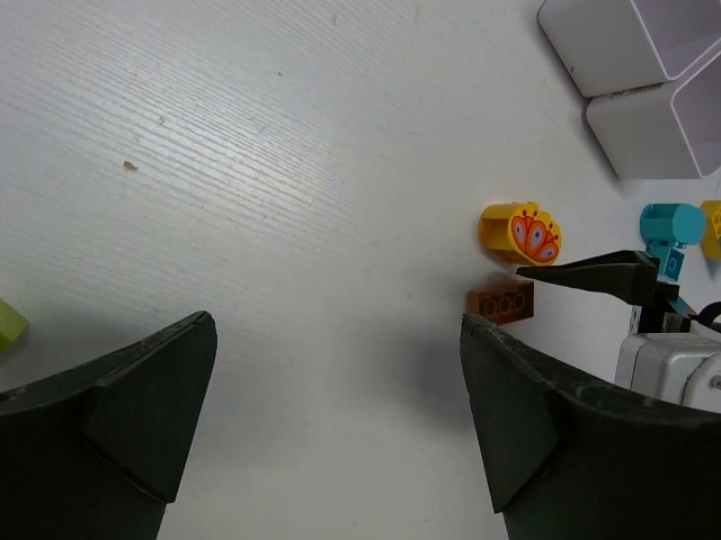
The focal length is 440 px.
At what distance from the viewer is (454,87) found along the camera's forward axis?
32.1 cm

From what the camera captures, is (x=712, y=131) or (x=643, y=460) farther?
(x=712, y=131)

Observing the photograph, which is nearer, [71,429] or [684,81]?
[71,429]

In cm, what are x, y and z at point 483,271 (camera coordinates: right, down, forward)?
(10.6, -0.2, 35.6)

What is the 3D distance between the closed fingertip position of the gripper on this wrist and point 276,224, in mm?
137

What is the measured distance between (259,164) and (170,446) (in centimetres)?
18.4

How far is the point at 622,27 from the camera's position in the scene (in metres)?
0.314

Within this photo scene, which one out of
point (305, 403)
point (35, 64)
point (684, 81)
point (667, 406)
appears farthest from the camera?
point (684, 81)

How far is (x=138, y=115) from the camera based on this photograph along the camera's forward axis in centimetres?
22.9

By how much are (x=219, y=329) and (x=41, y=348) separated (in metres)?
0.089

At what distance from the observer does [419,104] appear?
309 mm

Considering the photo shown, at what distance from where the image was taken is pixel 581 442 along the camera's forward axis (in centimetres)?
7.0

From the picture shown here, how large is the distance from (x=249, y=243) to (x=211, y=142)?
0.200 ft

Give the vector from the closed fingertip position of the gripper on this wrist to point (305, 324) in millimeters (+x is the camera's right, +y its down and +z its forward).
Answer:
(-25, 16, 139)

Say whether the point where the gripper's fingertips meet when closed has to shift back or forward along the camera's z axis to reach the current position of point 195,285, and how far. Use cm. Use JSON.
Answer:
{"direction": "forward", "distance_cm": 10.4}

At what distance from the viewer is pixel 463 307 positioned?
35.1 cm

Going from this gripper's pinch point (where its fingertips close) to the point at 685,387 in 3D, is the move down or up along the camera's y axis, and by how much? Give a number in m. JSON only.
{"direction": "down", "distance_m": 0.028}

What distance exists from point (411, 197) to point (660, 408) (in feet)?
0.841

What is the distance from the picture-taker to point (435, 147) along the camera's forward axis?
0.320 meters

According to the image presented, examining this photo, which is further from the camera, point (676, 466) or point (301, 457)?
point (301, 457)

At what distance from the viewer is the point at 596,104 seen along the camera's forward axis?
0.377 m

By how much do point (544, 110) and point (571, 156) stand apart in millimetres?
52

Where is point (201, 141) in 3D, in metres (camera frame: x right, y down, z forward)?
(-0.084, -0.074, 0.245)

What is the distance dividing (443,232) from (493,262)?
0.194 ft

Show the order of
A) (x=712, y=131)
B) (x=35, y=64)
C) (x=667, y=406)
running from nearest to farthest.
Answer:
(x=667, y=406), (x=35, y=64), (x=712, y=131)

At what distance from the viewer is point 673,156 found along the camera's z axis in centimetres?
36.4

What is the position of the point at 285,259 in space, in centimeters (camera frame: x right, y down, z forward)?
(-4.2, -0.9, 27.7)
